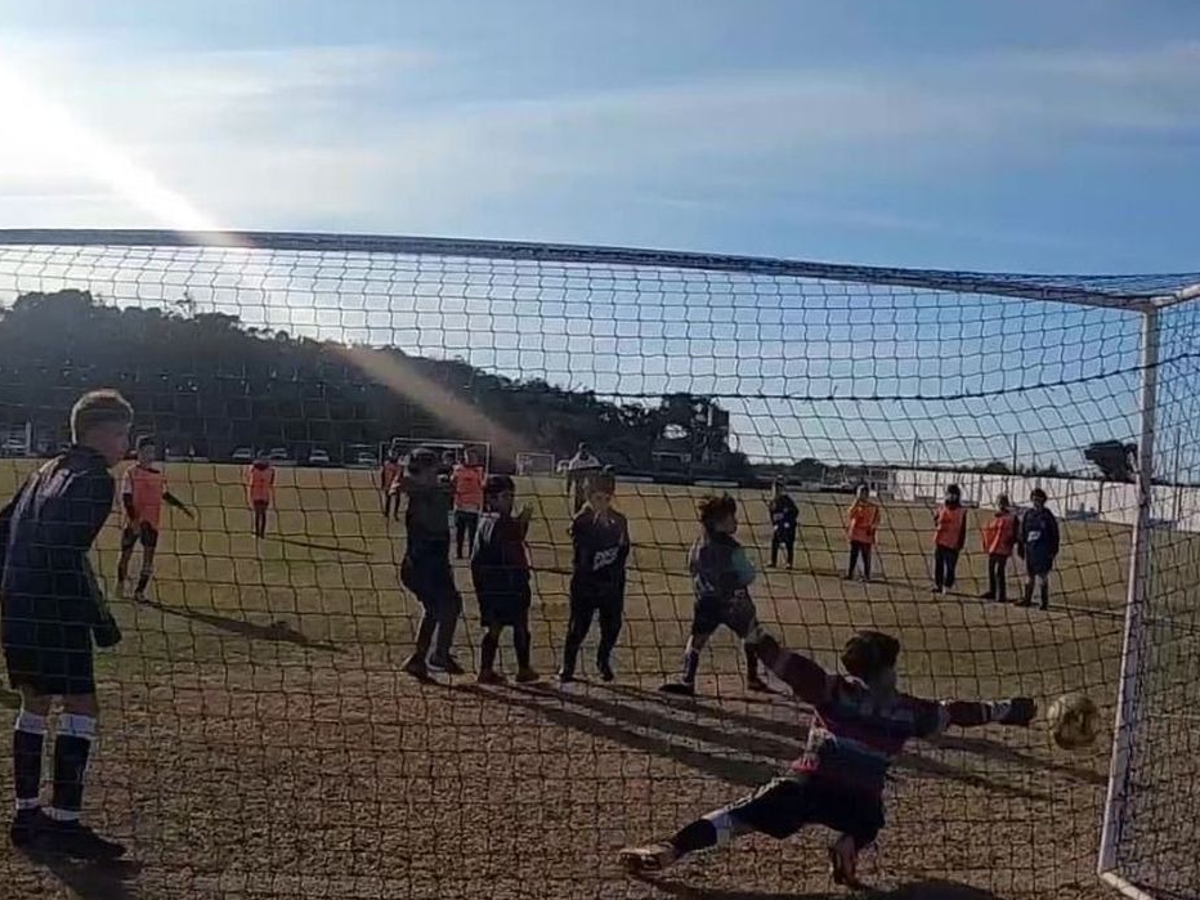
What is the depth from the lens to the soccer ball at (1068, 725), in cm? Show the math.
Opposite edges: (1071, 692), (1071, 750)
Real size across the view ≈ 24.5 cm
Size in pixels = 750 - 692 = 58 px
Focal length ≈ 1500 px
Distance from the camera = focal length * real size / size in pixels = 1500 * 24.5 / 58 = 633.6 cm
